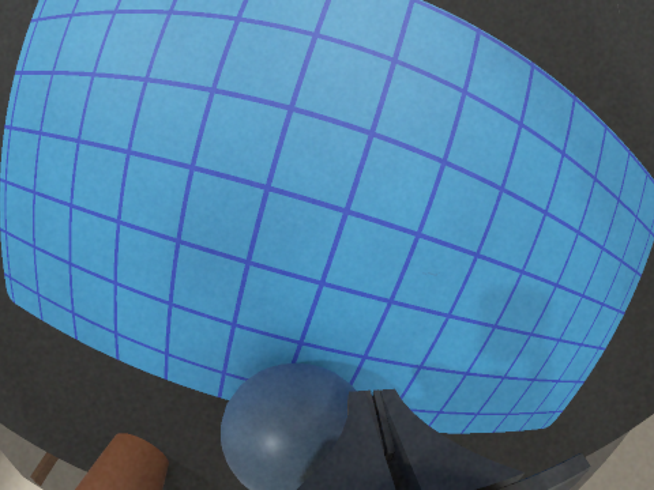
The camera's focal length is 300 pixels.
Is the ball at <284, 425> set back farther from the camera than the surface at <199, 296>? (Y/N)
N
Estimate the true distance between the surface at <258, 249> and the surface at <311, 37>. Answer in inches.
3.7 in
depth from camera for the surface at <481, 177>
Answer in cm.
12.4 cm
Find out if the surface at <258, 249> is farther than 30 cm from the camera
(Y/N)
N
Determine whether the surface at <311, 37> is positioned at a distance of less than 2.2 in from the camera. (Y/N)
N
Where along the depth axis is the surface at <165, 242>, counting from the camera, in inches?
4.9 in
